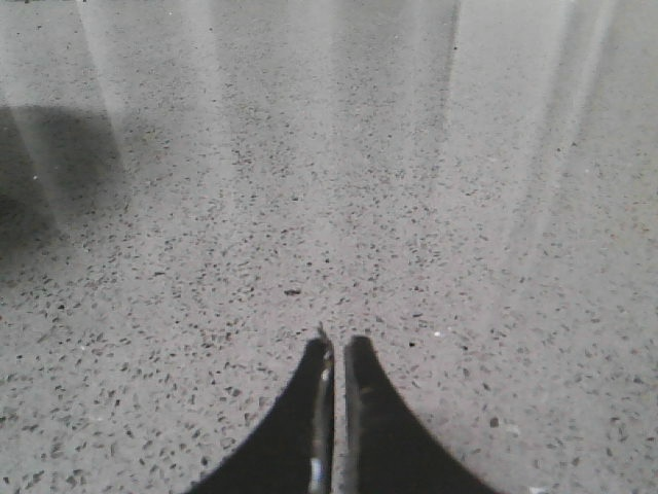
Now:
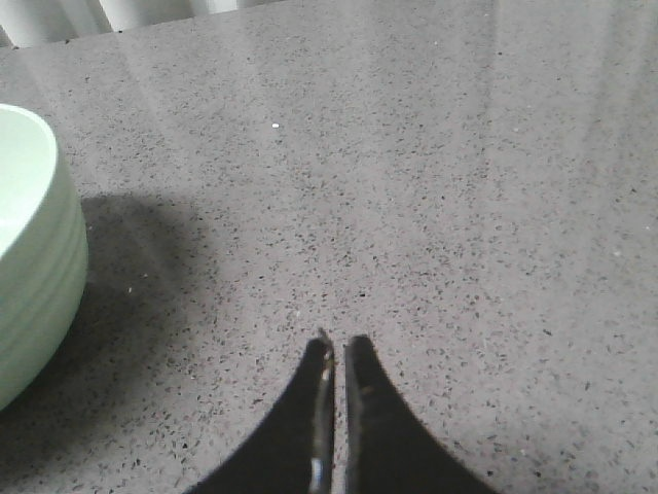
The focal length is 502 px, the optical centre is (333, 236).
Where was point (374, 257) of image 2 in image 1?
[312, 172]
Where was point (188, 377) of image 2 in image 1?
[83, 249]
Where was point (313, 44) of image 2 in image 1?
[277, 26]
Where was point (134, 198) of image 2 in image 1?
[62, 111]
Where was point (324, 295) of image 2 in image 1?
[253, 196]
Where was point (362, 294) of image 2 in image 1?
[294, 198]
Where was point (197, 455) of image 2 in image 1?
[75, 314]
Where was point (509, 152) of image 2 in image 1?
[457, 111]
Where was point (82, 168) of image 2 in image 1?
[12, 86]
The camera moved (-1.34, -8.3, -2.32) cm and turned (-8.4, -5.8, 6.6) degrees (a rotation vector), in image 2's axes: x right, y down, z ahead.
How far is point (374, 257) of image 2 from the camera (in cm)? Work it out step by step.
In image 1: (312, 172)
Lens distortion: small
Without the rotation = (312, 172) rotated by (8.4, 5.8, -6.6) degrees = (351, 95)
Shift in y = 95 - 257 = -162 px
Pixels from centre = 95 - 236 = -141 px
Depth = (focal length · move down - pixels from centre · move ahead) / shift = (502 · (-8.3) - (-141) · (-2.32)) / (-162) = (-4166.6 - 327.12) / (-162) = -4493.72 / (-162) = 27.7 cm
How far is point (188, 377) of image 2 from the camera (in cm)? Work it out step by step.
In image 1: (83, 249)
Lens distortion: small
Without the rotation = (83, 249) rotated by (8.4, 5.8, -6.6) degrees = (142, 201)
Shift in y = 201 - 377 = -176 px
Pixels from centre = 201 - 236 = -35 px
Depth = (focal length · move down - pixels from centre · move ahead) / shift = (502 · (-8.3) - (-35) · (-2.32)) / (-176) = (-4166.6 - 81.2) / (-176) = -4247.8 / (-176) = 24.1 cm
